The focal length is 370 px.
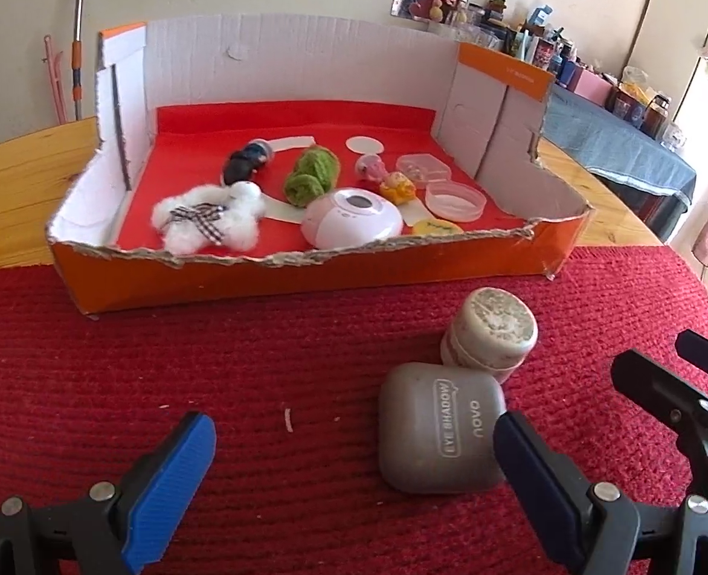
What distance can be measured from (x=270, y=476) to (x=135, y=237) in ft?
0.46

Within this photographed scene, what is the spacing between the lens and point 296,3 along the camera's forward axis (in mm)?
947

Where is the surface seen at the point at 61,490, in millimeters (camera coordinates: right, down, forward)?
(-104, 70, 86)

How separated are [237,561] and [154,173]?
24.2 centimetres

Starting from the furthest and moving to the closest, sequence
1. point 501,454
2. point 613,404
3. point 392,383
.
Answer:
point 613,404
point 392,383
point 501,454

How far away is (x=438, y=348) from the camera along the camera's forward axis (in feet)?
0.53

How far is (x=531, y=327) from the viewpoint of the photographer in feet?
0.45

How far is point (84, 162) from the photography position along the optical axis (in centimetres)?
24.7

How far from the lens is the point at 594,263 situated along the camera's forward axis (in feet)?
0.81

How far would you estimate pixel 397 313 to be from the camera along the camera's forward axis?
17.3 centimetres

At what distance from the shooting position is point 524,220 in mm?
236

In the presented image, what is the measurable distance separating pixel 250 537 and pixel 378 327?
0.337 feet

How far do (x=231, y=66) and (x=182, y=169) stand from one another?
0.331 ft

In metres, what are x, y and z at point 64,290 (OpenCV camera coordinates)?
(-0.148, -0.002, 0.147)

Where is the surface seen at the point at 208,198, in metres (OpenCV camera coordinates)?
(-0.078, -0.049, 0.186)

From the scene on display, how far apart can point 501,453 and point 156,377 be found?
0.13 metres

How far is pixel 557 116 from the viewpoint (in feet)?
2.42

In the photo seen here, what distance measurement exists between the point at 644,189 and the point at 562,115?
0.62 metres

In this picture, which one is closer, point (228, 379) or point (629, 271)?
point (228, 379)

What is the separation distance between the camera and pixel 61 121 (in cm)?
89.6

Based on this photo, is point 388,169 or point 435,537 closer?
point 435,537

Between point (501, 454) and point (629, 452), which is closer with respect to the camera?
point (501, 454)

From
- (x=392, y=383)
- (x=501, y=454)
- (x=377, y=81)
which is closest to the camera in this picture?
(x=501, y=454)
